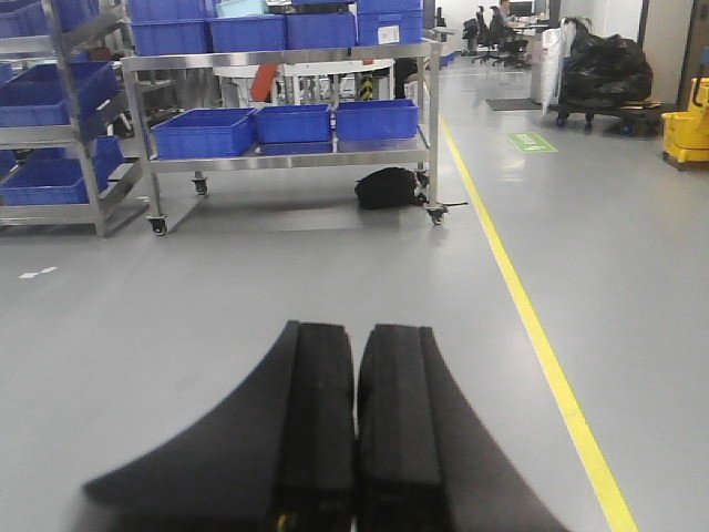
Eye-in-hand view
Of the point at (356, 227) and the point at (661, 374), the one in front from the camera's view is the point at (661, 374).
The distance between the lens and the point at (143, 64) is 2.47 m.
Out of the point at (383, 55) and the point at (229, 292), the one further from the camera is the point at (383, 55).
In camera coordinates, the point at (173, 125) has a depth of 2.83 m.
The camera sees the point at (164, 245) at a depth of 2.61 m.
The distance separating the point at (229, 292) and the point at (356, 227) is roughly 0.79 m.
